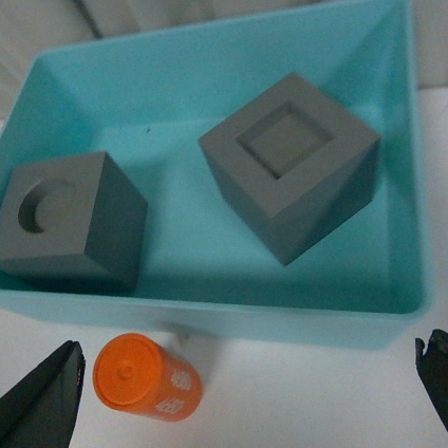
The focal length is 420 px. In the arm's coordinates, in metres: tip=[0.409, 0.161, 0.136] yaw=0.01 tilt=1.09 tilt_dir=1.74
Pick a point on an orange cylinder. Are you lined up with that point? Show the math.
Orange cylinder: pixel (137, 377)
Going straight down, the gripper lands at: (306, 446)
Error right in the image ≈ -0.087 m
Error up in the image ≈ 0.031 m
Image right, in the arm's axes = (cos(yaw), sin(yaw)) = (cos(0.01), sin(0.01)) = (1.000, 0.010)
Image up, in the arm's axes = (-sin(yaw), cos(yaw)) = (-0.010, 1.000)
Move = error right × image right + error up × image up = -0.087 × (1.000, 0.010) + 0.031 × (-0.010, 1.000) = (-0.087, 0.030) m
Goal = tip + move = (0.409, 0.161) + (-0.087, 0.030) = (0.322, 0.191) m
Distance to move = √((-0.087)² + 0.030²) = 0.092 m
Lined up (within 0.02 m)? 0.092 ≥ 0.02, so no
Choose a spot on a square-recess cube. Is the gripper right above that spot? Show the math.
Square-recess cube: pixel (292, 157)
Going straight down, the gripper lands at: (306, 446)
Error right in the image ≈ 0.018 m (measured parallel to the ground, though from here the point appears left of the landing spot)
Error up in the image ≈ 0.174 m
Image right, in the arm's axes = (cos(yaw), sin(yaw)) = (cos(0.01), sin(0.01)) = (1.000, 0.010)
Image up, in the arm's axes = (-sin(yaw), cos(yaw)) = (-0.010, 1.000)
Move = error right × image right + error up × image up = 0.018 × (1.000, 0.010) + 0.174 × (-0.010, 1.000) = (0.016, 0.174) m
Goal = tip + move = (0.409, 0.161) + (0.016, 0.174) = (0.425, 0.335) m
Distance to move = √(0.016² + 0.174²) = 0.175 m
Lined up (within 0.02 m)? 0.175 ≥ 0.02, so no
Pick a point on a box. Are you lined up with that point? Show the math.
Box: pixel (137, 97)
Going straight down, the gripper lands at: (306, 446)
Error right in the image ≈ -0.123 m
Error up in the image ≈ 0.314 m
Image right, in the arm's axes = (cos(yaw), sin(yaw)) = (cos(0.01), sin(0.01)) = (1.000, 0.010)
Image up, in the arm's axes = (-sin(yaw), cos(yaw)) = (-0.010, 1.000)
Move = error right × image right + error up × image up = -0.123 × (1.000, 0.010) + 0.314 × (-0.010, 1.000) = (-0.126, 0.313) m
Goal = tip + move = (0.409, 0.161) + (-0.126, 0.313) = (0.283, 0.474) m
Distance to move = √((-0.126)² + 0.313²) = 0.337 m
Lined up (within 0.02 m)? 0.337 ≥ 0.02, so no
